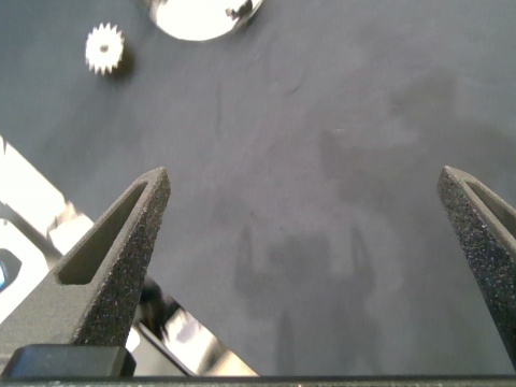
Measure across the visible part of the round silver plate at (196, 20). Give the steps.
Physical size ≈ 10.6 cm
Edge pixels: (152, 20), (247, 20)
Apparent size = 247 − 152 = 95 px
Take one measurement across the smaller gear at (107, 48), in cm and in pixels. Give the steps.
Physical size ≈ 3.8 cm
Edge pixels: (86, 48), (123, 48)
Apparent size = 123 − 86 = 37 px
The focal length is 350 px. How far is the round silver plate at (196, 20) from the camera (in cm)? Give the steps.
Distance = focal length × physical size / apparent size = 350 × 10.6 / 95 = 39.1 cm
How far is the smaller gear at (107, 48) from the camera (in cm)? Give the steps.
Distance = focal length × physical size / apparent size = 350 × 3.8 / 37 = 35.9 cm
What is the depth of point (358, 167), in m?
0.341
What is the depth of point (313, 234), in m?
0.340
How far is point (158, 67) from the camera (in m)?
0.376
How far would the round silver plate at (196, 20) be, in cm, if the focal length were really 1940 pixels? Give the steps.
Distance = focal length × physical size / apparent size = 1940 × 10.6 / 95 = 216.5 cm
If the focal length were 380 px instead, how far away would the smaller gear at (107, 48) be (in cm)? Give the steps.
Distance = focal length × physical size / apparent size = 380 × 3.8 / 37 = 39.0 cm
